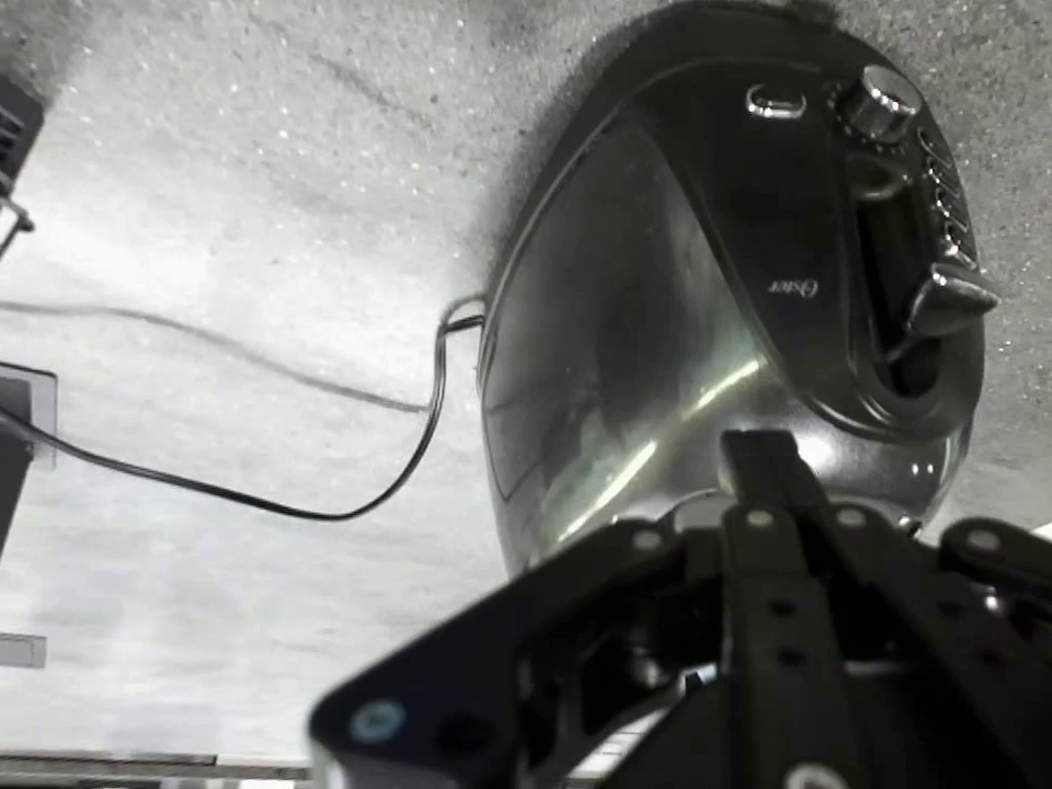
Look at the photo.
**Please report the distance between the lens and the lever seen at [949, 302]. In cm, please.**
25.1 cm.

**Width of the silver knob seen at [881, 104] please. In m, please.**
0.023 m.

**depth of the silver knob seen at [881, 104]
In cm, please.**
26.5 cm.

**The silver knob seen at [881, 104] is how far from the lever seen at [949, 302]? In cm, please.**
7.0 cm.

